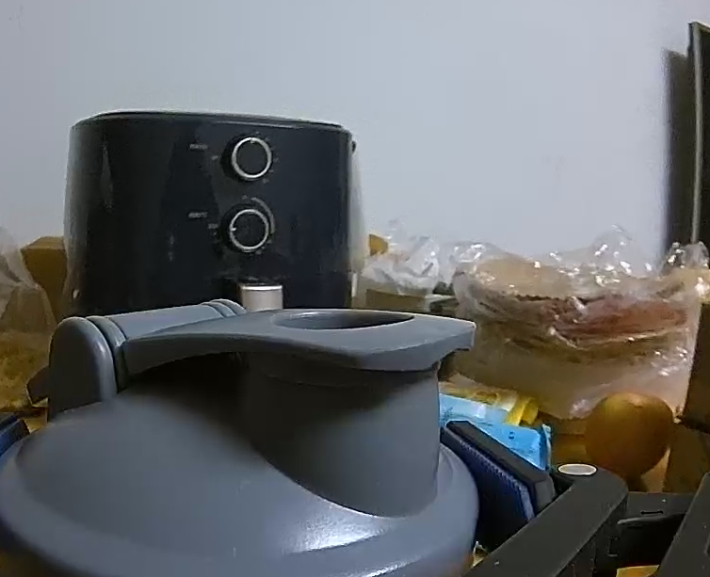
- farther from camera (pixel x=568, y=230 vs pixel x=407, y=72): pixel x=568, y=230
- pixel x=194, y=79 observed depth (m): 0.945
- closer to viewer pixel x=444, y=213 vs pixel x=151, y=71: pixel x=151, y=71
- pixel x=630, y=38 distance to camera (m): 1.330
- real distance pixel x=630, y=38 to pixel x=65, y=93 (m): 1.113
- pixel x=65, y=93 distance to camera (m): 0.866
